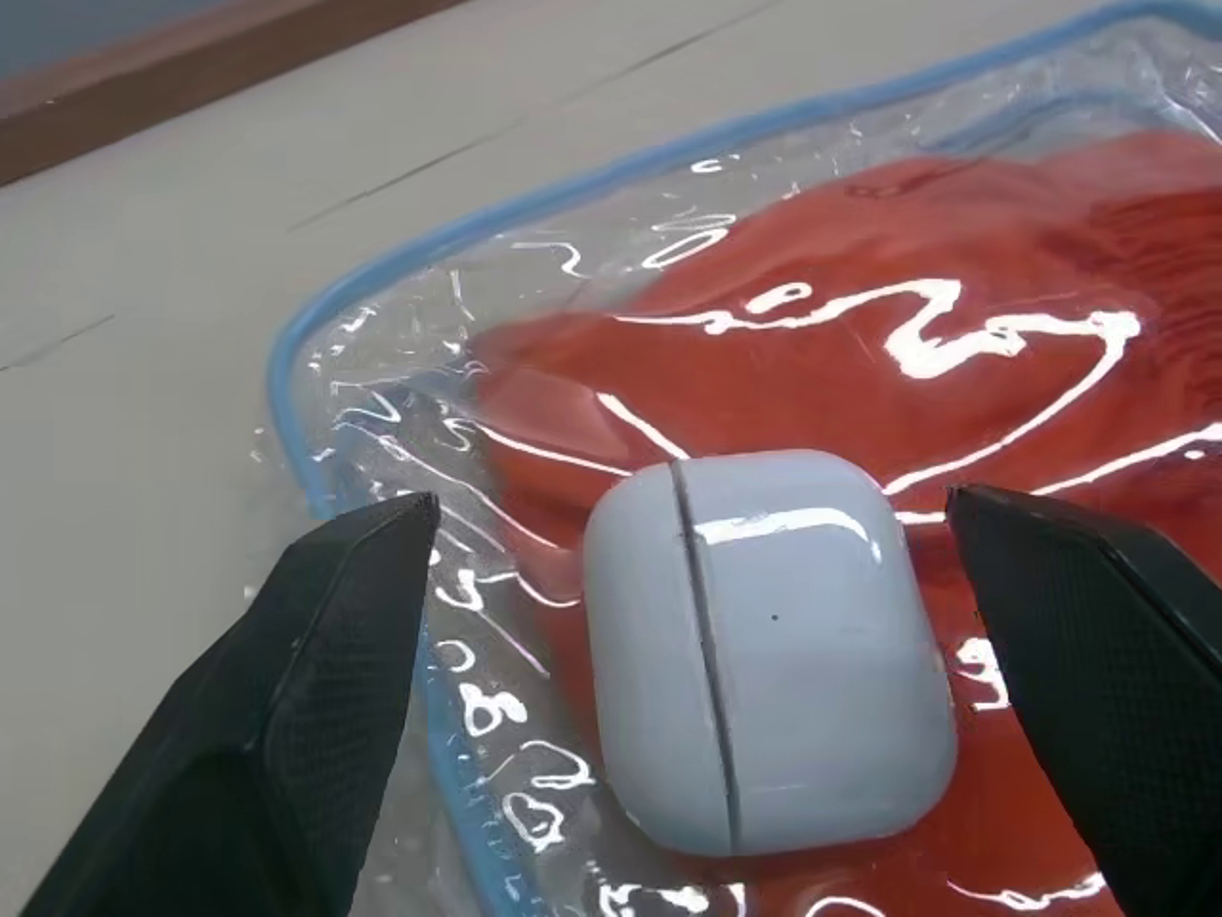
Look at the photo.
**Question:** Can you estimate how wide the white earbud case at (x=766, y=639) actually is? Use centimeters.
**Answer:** 4.4cm, roughly.

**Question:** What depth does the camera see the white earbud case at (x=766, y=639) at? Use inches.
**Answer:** It's 3.6in away.

